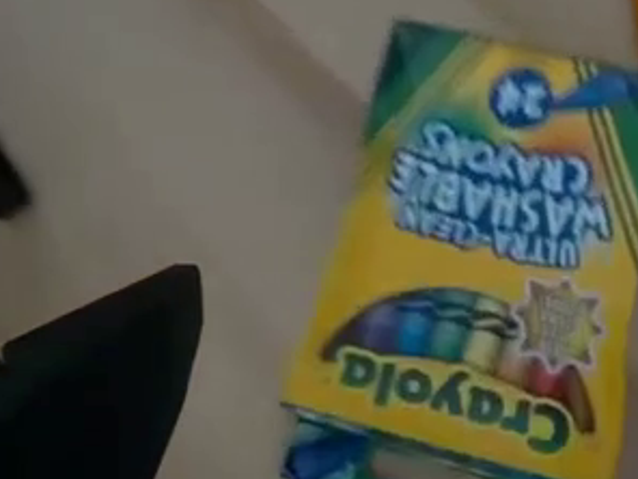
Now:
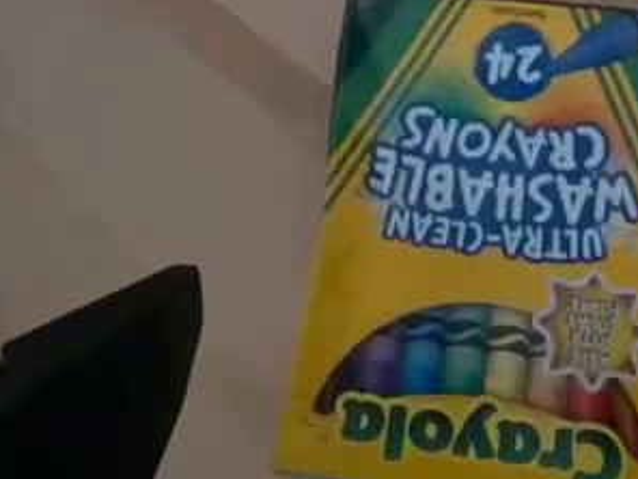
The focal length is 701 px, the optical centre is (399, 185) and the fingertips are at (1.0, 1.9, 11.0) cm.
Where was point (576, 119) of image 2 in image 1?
[567, 151]
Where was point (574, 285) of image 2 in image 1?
[548, 286]
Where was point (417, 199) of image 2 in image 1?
[427, 199]
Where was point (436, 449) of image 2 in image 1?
[416, 402]
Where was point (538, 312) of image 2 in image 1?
[516, 303]
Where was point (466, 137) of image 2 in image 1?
[474, 153]
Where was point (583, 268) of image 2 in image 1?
[557, 273]
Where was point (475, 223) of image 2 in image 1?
[472, 224]
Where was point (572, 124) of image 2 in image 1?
[563, 154]
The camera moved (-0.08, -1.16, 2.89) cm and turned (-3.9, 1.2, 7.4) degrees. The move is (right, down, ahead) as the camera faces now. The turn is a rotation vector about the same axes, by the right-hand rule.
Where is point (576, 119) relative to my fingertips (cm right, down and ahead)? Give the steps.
Match in image 1: (567, 151)
Lens distortion: small
With the camera's turn undone = (567, 151) rotated by (3.9, -1.2, -7.4) degrees = (544, 83)
Shift in y = 83 - 119 = -36 px
Pixels from centre = 83 - 185 = -102 px
Depth = (focal length * move down - pixels from centre * move ahead) / shift = (701 * (-1.16) - (-102) * 2.89) / (-36) = (-813.16 - (-294.78)) / (-36) = -518.38 / (-36) = 14.4 cm
Right of the camera = (x - centre x) * depth / focal length = (576 - 399) * 14.4 / 701 = 3.6 cm
Down from the camera = (y - centre y) * depth / focal length = (119 - 185) * 14.4 / 701 = -1.4 cm
Offset = (right, down, depth) - fingertips = (3.6, -1.4, 14.4) - (1.0, 1.9, 11.0) = (2.6, -3.3, 3.4) cm
Between the fingers? no
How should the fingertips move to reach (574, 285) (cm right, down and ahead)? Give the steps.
Match in image 1: (548, 286)
Lens distortion: small
With the camera's turn undone = (548, 286) rotated by (3.9, -1.2, -7.4) degrees = (540, 219)
Shift in y = 219 - 285 = -66 px
Pixels from centre = 219 - 185 = 34 px
Depth = (focal length * move down - pixels from centre * move ahead) / shift = (701 * (-1.16) - 34 * 2.89) / (-66) = (-813.16 - 98.26) / (-66) = -911.42 / (-66) = 13.8 cm
Right of the camera = (x - centre x) * depth / focal length = (574 - 399) * 13.8 / 701 = 3.4 cm
Down from the camera = (y - centre y) * depth / focal length = (285 - 185) * 13.8 / 701 = 2.0 cm
Offset = (right, down, depth) - fingertips = (3.4, 2.0, 13.8) - (1.0, 1.9, 11.0) = (2.4, 0.1, 2.8) cm
Between the fingers? no
